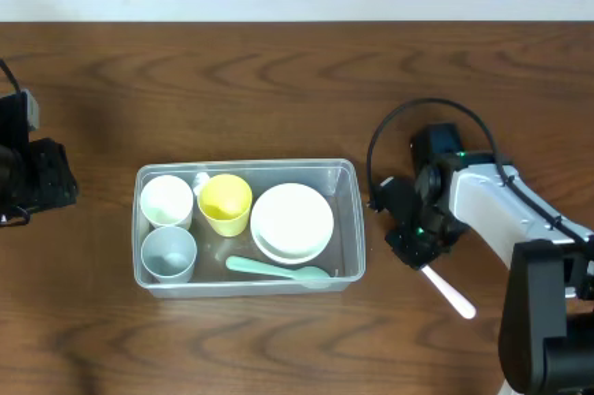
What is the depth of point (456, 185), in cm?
65.8
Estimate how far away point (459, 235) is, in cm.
85.0
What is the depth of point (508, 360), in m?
0.531
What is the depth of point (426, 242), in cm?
82.3
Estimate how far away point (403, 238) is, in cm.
85.1
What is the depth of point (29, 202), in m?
0.636
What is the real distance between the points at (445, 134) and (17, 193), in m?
0.504
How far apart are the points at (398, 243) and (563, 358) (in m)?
0.371
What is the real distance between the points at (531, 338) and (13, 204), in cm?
48.5
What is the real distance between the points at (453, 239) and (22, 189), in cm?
56.1
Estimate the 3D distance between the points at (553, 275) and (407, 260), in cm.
35.4
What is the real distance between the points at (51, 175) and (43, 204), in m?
0.030
